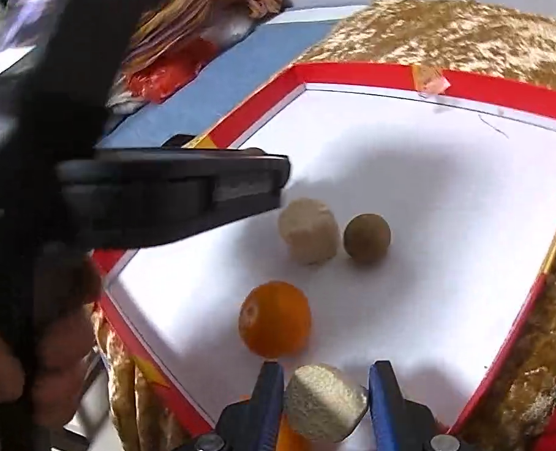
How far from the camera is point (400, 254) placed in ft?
0.579

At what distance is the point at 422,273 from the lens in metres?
0.164

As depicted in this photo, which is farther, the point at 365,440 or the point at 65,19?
the point at 365,440

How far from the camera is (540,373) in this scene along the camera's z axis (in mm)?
107

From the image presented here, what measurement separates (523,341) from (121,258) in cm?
27.4

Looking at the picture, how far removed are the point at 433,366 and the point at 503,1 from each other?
15.77 inches

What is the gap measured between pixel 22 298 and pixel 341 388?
0.095 metres

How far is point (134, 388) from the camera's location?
19.0 cm

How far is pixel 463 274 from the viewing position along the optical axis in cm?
15.4

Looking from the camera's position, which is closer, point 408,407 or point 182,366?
point 408,407

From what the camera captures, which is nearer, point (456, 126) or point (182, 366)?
point (182, 366)

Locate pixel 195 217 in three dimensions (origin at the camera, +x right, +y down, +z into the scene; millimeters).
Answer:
(-20, -2, 88)

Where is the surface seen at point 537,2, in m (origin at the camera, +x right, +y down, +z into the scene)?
(0.254, -0.249, 0.274)

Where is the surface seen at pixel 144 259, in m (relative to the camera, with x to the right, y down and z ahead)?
(-0.102, 0.024, 0.276)

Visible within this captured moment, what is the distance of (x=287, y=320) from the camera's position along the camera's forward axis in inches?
5.99

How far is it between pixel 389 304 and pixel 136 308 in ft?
0.555

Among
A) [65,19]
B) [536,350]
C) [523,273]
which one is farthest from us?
[523,273]

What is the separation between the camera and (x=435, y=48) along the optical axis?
300 mm

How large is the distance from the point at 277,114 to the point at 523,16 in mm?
274

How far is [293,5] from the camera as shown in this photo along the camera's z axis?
606 mm

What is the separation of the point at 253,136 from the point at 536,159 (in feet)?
0.743

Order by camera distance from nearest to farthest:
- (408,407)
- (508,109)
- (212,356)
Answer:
(408,407) < (212,356) < (508,109)

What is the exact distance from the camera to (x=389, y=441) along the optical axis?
77mm
